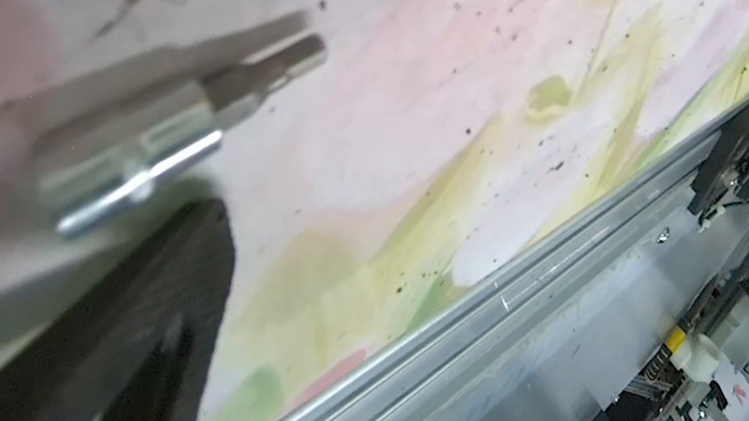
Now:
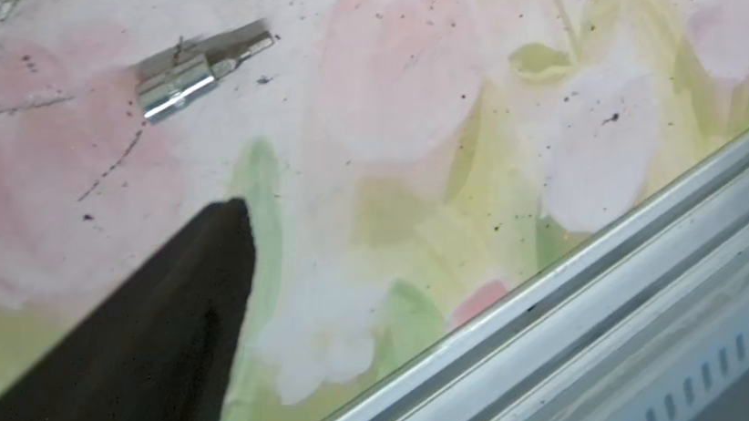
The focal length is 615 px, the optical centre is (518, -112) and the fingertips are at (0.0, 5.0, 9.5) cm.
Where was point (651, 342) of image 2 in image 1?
[444, 397]
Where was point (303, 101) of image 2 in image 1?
[298, 112]
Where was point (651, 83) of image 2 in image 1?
[601, 133]
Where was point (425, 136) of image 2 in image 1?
[401, 178]
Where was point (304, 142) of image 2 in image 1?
[266, 173]
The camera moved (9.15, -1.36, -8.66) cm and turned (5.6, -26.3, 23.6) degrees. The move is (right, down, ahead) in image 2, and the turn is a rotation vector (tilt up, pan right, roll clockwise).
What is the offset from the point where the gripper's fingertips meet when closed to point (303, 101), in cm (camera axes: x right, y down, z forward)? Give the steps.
In image 1: (298, 112)
Lens distortion: small
Without the rotation = (298, 112) rotated by (-5.6, 26.3, -23.6) degrees = (701, 190)
Shift in x = 701 − 303 = 398 px
Pixels from centre = 701 − 518 = 183 px
Depth = (focal length × move right − pixels from centre × move ahead) ÷ shift = (615 × 9.15 − 183 × (-8.66)) ÷ 398 = (5627.25 − (-1584.78)) ÷ 398 = 7212.03 ÷ 398 = 18.1 cm
Right of the camera ≈ -6.3 cm
Down from the camera ≈ 5.9 cm
From the fingertips = (right, down, depth) − fingertips = (-6.3, 5.9, 18.1) − (0.0, 5.0, 9.5) = (-6.3, 0.9, 8.6) cm
Would the fingertips close on that exact spot? no
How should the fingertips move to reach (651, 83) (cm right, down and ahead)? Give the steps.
In image 1: (601, 133)
Lens distortion: small
Without the rotation = (601, 133) rotated by (-5.6, 26.3, -23.6) degrees = (1084, 136)
Shift in x = 1084 − 651 = 433 px
Pixels from centre = 1084 − 518 = 566 px
Depth = (focal length × move right − pixels from centre × move ahead) ÷ shift = (615 × 9.15 − 566 × (-8.66)) ÷ 433 = (5627.25 − (-4901.56)) ÷ 433 = 10528.81 ÷ 433 = 24.3 cm
Right of the camera ≈ 5.3 cm
Down from the camera ≈ 7.2 cm
From the fingertips = (right, down, depth) − fingertips = (5.3, 7.2, 24.3) − (0.0, 5.0, 9.5) = (5.3, 2.2, 14.8) cm
Would the fingertips close on that exact spot? no
